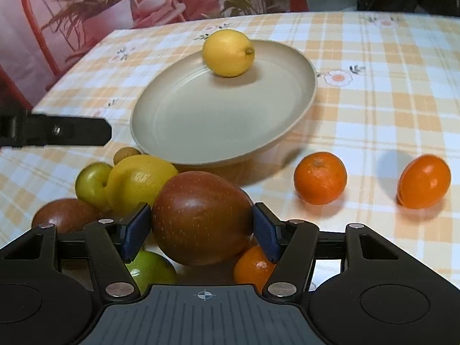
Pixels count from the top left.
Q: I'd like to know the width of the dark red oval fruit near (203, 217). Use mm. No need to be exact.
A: 47 millimetres
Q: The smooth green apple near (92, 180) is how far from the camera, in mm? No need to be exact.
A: 221 millimetres
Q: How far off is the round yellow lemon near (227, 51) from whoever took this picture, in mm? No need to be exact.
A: 283 millimetres
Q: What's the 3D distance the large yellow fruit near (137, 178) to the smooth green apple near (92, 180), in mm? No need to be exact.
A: 55 millimetres
